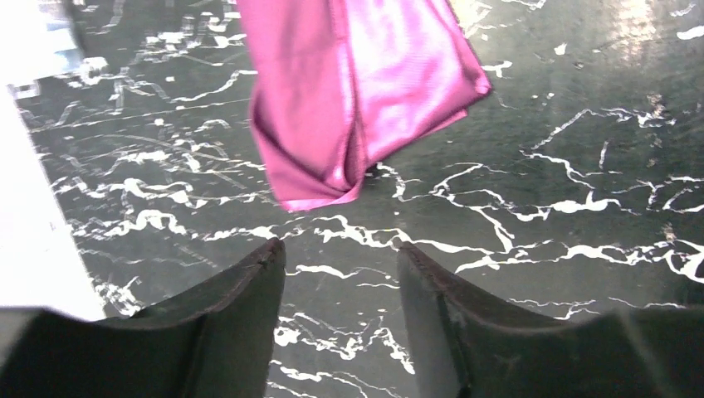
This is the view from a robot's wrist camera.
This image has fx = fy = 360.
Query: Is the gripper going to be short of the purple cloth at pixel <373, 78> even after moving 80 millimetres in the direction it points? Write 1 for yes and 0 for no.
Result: 1
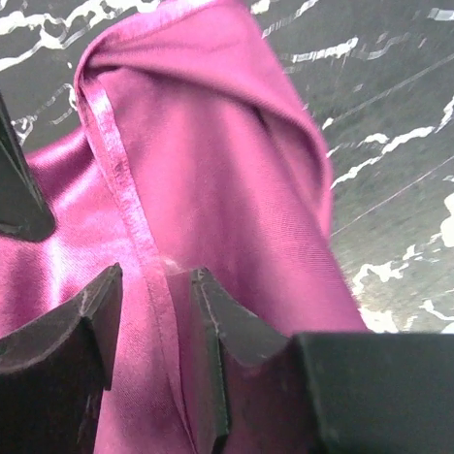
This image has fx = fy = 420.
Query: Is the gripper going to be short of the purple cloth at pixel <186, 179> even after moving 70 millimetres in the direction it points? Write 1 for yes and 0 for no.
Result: 0
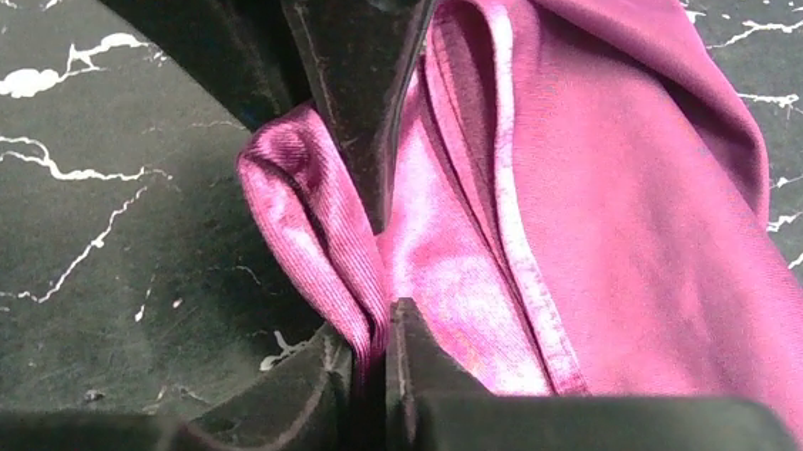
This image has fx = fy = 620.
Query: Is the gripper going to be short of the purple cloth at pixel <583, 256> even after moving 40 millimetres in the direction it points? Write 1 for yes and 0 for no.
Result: 0
